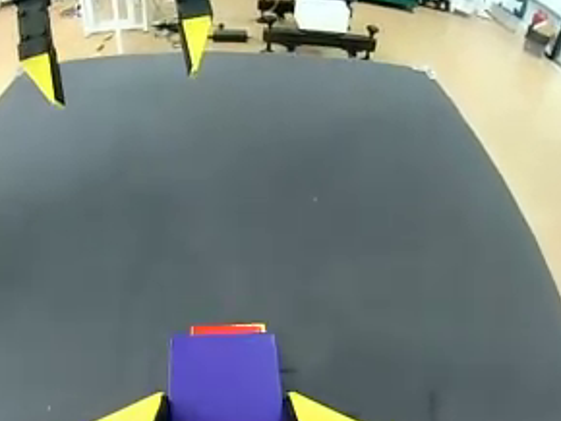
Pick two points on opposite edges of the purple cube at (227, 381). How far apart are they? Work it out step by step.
Real size ≈ 2.9 cm
Edge pixels: (169, 380), (281, 383)
Size in pixels = sqrt((281 - 169)^2 + (383 - 380)^2) = 112 px
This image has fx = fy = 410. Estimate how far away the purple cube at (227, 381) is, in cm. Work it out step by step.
Depth = focal length * real size / size in pixels = 410 * 2.9 / 112 = 10.6 cm
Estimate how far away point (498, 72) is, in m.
2.41
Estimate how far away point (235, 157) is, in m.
0.42
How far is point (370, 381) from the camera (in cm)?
27.2
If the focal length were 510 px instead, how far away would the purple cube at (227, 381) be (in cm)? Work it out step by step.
Depth = focal length * real size / size in pixels = 510 * 2.9 / 112 = 13.2 cm
